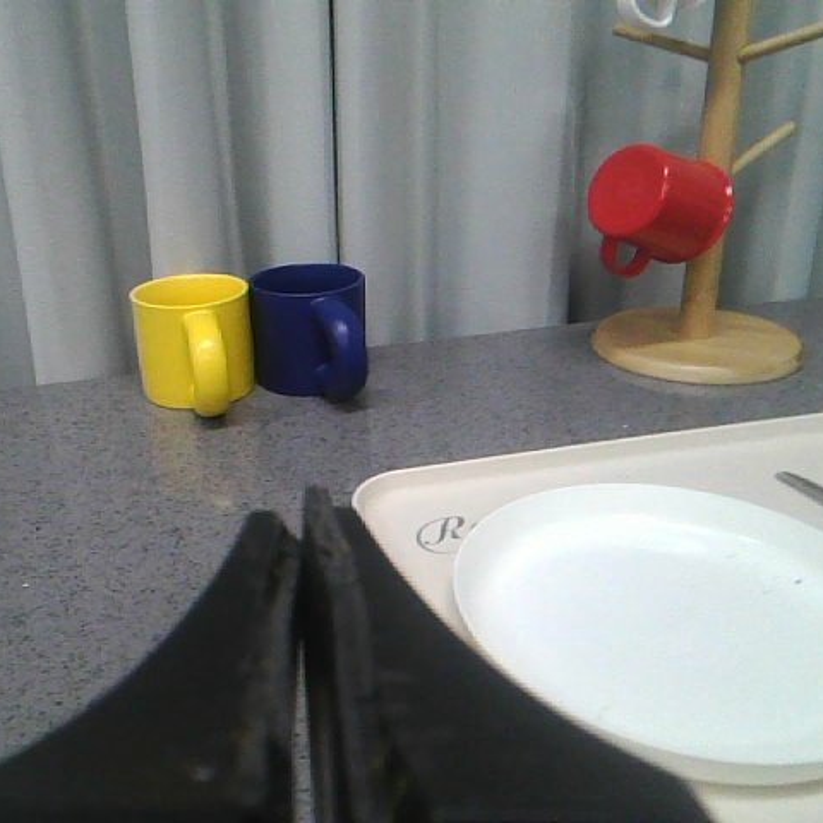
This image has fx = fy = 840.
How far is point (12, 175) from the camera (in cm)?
62.6
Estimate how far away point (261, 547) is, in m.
0.106
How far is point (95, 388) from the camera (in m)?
0.675
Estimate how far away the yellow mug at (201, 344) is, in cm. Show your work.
Actual size ≈ 8.6 cm
Edge pixels: (137, 350), (251, 340)
Apparent size = √((251 − 137)² + (350 − 340)²) = 114 px
Distance from the camera = focal length × actual size / apparent size = 840 × 8.6 / 114 = 63.4 cm
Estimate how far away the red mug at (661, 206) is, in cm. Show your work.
Actual size ≈ 8.6 cm
Edge pixels: (644, 145), (678, 262)
Apparent size = √((678 − 644)² + (262 − 145)²) = 122 px
Distance from the camera = focal length × actual size / apparent size = 840 × 8.6 / 122 = 59.2 cm
